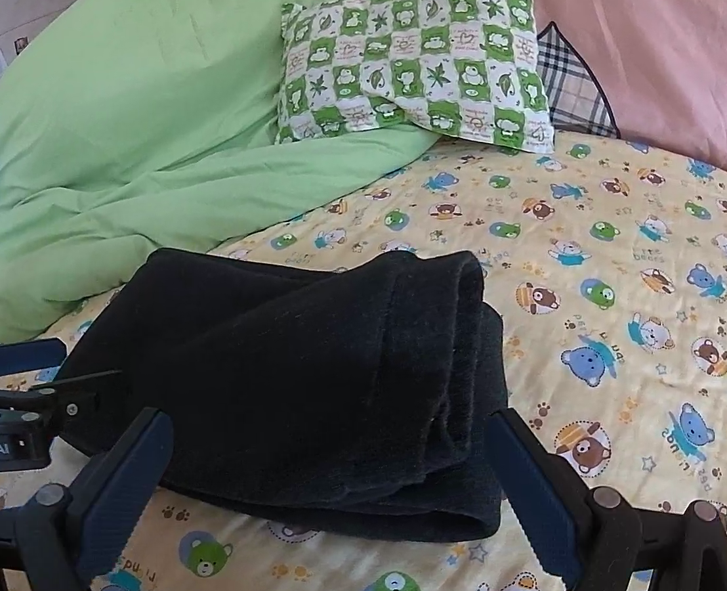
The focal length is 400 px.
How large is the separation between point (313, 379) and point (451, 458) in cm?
6.8

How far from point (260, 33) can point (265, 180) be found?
269mm

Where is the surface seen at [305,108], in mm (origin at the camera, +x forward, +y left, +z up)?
(457, 68, 231)

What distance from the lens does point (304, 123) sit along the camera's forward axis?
18.48 inches

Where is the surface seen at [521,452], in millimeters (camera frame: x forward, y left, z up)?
(91, -40, -39)

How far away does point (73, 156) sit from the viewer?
441 millimetres

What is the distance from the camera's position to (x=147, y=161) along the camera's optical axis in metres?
0.508

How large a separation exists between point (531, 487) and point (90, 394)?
0.563 ft

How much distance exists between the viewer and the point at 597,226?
30.2 cm

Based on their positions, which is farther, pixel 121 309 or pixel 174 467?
pixel 121 309

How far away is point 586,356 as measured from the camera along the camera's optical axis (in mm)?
214

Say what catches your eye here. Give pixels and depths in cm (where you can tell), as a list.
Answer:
- pink headboard cover (659, 9)
- checked pillow (416, 55): 39.5 cm

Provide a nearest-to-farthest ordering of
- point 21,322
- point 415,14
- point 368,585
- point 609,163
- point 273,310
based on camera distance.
point 368,585 < point 273,310 < point 21,322 < point 609,163 < point 415,14

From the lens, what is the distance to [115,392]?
0.161 m

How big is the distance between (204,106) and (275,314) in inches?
17.98

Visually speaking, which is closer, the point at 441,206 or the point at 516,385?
the point at 516,385

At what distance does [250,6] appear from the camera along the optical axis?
0.474 m

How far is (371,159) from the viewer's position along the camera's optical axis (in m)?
0.454
